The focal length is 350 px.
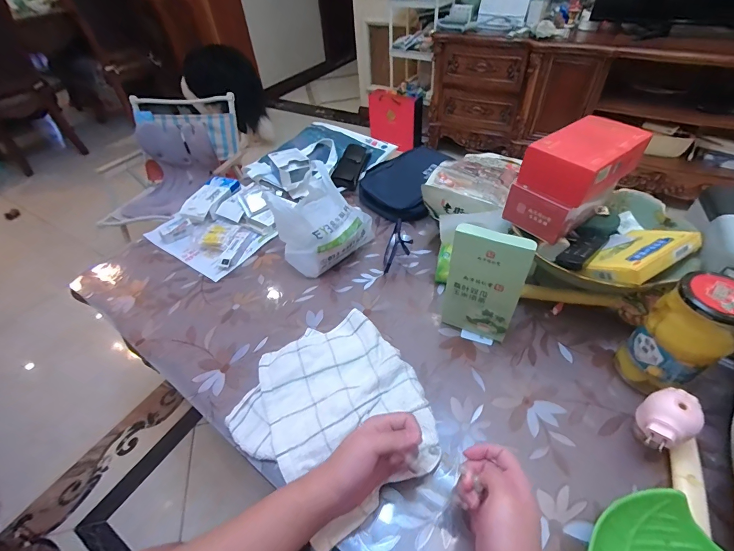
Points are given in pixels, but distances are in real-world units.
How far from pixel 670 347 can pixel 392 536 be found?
44.1 centimetres

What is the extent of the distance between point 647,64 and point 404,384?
1.94m

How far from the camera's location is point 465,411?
53.0 cm

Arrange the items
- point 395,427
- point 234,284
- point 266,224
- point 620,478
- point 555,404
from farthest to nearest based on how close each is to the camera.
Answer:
point 266,224 → point 234,284 → point 555,404 → point 620,478 → point 395,427

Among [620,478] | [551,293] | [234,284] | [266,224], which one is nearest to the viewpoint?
[620,478]

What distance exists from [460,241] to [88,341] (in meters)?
1.43

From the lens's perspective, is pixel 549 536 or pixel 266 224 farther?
pixel 266 224

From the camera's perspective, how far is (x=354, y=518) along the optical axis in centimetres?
43.7

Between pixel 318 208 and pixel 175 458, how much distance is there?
0.86 m

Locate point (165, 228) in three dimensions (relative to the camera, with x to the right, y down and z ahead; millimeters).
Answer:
(-506, -119, 878)

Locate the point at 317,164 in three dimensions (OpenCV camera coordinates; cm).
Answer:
(-11.0, -24.5, 77.0)

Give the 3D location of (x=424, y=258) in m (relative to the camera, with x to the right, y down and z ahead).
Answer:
(0.130, -0.038, 0.782)

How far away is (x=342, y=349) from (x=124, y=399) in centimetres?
120.6

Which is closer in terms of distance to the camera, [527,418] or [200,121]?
[527,418]

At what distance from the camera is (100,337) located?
1285 millimetres

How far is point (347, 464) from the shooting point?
378mm

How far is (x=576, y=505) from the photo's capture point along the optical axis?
435 millimetres

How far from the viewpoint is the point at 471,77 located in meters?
1.80

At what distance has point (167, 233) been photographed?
86.4 centimetres

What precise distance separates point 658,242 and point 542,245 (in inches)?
6.45

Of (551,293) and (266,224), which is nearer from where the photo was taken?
(551,293)

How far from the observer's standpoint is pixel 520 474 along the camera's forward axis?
1.220 feet

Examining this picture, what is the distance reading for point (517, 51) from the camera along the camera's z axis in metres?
1.59
